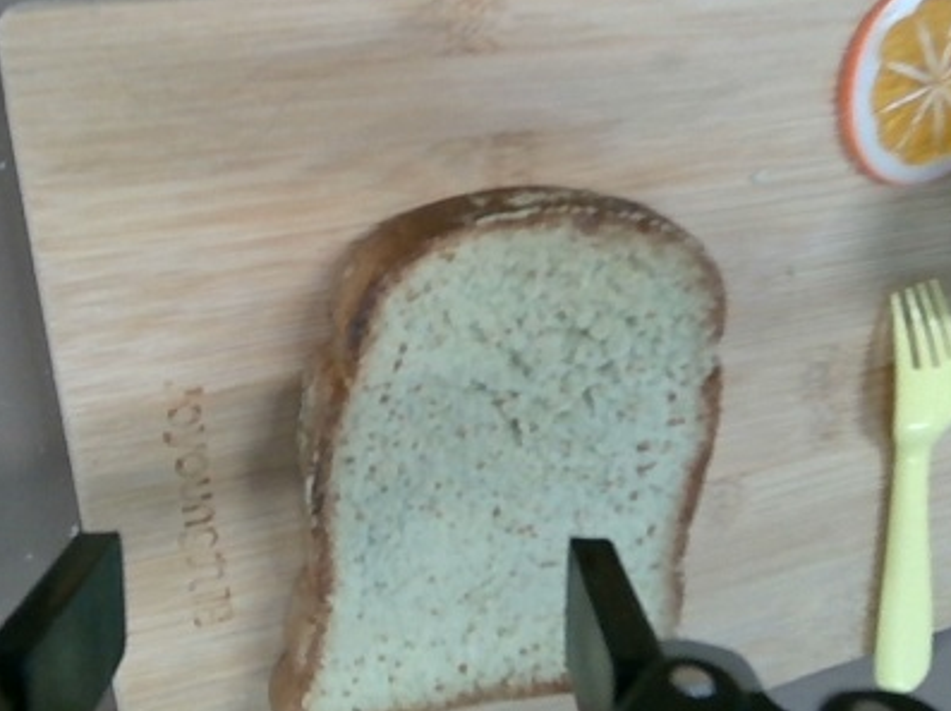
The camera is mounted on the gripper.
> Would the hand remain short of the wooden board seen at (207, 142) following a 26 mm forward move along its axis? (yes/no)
Yes
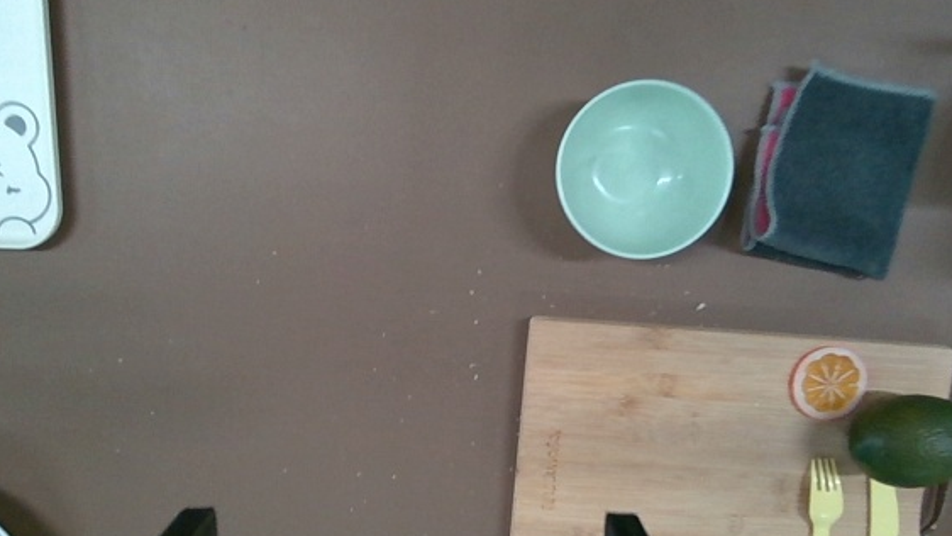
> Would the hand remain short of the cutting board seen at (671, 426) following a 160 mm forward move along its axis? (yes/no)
Yes
